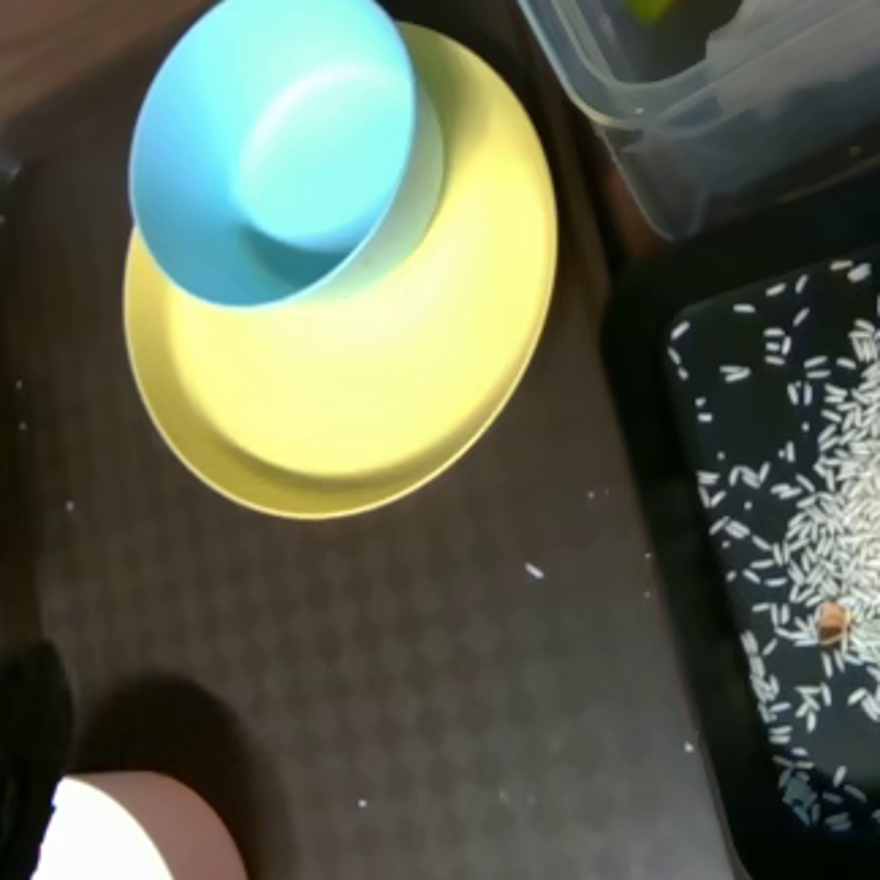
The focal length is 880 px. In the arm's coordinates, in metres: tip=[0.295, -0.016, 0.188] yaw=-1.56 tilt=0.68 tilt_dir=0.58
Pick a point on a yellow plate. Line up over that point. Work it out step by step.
Yellow plate: at (321, 400)
Going straight down, the gripper lands at: (743, 581)
Error right in the picture: about -0.152 m
Error up in the picture: about 0.061 m
Picture right, in the arm's axes = (cos(yaw), sin(yaw)) = (cos(-1.56), sin(-1.56)) = (0.011, -1.000)
Picture up, in the arm's axes = (-sin(yaw), cos(yaw)) = (1.000, 0.011)
Move = error right * picture right + error up * picture up = -0.152 * (0.011, -1.000) + 0.061 * (1.000, 0.011) = (0.059, 0.153) m
Goal = tip + move = (0.295, -0.016) + (0.059, 0.153) = (0.354, 0.137) m
Distance to move = sqrt(0.059^2 + 0.153^2) = 0.164 m
Lined up to begin with (within 0.02 m)? 0.164 >= 0.02, so no
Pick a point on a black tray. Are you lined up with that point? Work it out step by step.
Black tray: at (870, 210)
Going straight down, the gripper lands at: (743, 581)
Error right in the picture: about 0.040 m
Error up in the picture: about 0.111 m
Picture right, in the arm's axes = (cos(yaw), sin(yaw)) = (cos(-1.56), sin(-1.56)) = (0.011, -1.000)
Picture up, in the arm's axes = (-sin(yaw), cos(yaw)) = (1.000, 0.011)
Move = error right * picture right + error up * picture up = 0.040 * (0.011, -1.000) + 0.111 * (1.000, 0.011) = (0.111, -0.039) m
Goal = tip + move = (0.295, -0.016) + (0.111, -0.039) = (0.406, -0.055) m
Distance to move = sqrt(0.111^2 + (-0.039)^2) = 0.118 m
Lined up (within 0.02 m)? 0.118 >= 0.02, so no
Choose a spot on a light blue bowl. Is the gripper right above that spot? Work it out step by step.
Light blue bowl: at (286, 142)
Going straight down, the gripper lands at: (743, 581)
Error right in the picture: about -0.171 m
Error up in the picture: about 0.164 m
Picture right, in the arm's axes = (cos(yaw), sin(yaw)) = (cos(-1.56), sin(-1.56)) = (0.011, -1.000)
Picture up, in the arm's axes = (-sin(yaw), cos(yaw)) = (1.000, 0.011)
Move = error right * picture right + error up * picture up = -0.171 * (0.011, -1.000) + 0.164 * (1.000, 0.011) = (0.162, 0.173) m
Goal = tip + move = (0.295, -0.016) + (0.162, 0.173) = (0.457, 0.157) m
Distance to move = sqrt(0.162^2 + 0.173^2) = 0.237 m
Lined up (within 0.02 m)? 0.237 >= 0.02, so no
